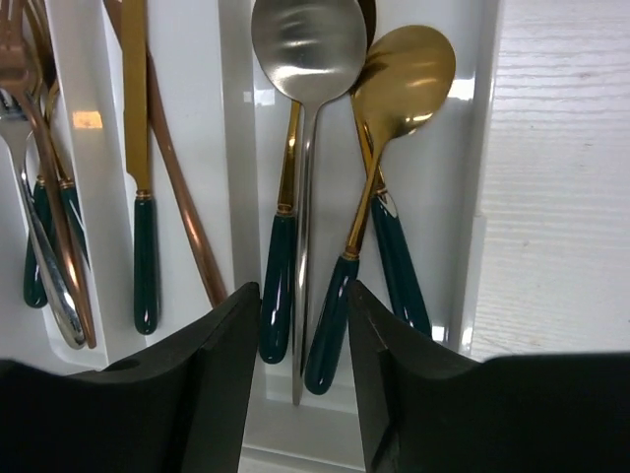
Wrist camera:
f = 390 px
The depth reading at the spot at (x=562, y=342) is 18.3 cm.
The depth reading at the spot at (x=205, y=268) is 21.1 cm.
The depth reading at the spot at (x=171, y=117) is 19.6 cm.
